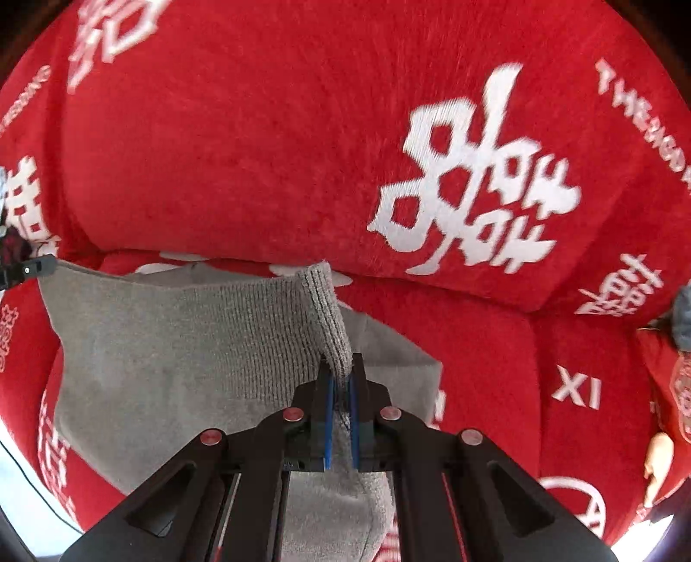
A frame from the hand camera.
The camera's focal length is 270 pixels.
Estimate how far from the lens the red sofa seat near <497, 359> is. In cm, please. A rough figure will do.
28 cm, roughly.
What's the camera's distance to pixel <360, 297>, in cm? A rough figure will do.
The depth is 32 cm.
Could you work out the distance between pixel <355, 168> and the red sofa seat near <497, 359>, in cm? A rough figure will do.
Approximately 27 cm.
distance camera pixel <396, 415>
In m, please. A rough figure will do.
Roughly 0.07 m from the viewpoint.
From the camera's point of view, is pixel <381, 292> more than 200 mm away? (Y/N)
Y
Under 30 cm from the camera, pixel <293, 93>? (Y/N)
Y
